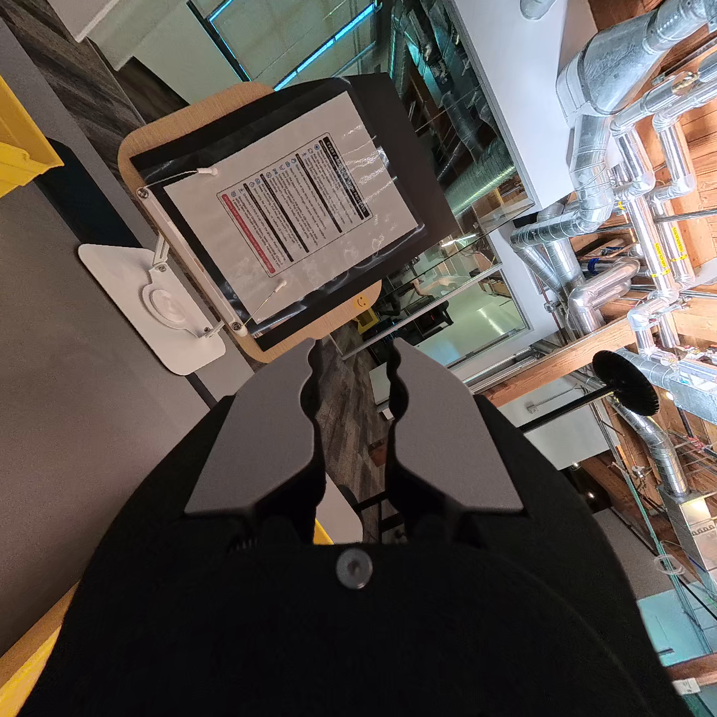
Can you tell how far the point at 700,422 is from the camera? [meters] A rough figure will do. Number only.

3.02

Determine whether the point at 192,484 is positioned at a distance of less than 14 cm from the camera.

yes

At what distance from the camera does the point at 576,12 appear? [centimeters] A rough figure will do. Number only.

207

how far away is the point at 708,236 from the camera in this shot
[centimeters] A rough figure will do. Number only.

241

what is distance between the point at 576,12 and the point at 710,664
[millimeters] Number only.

7075

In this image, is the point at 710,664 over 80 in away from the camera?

yes

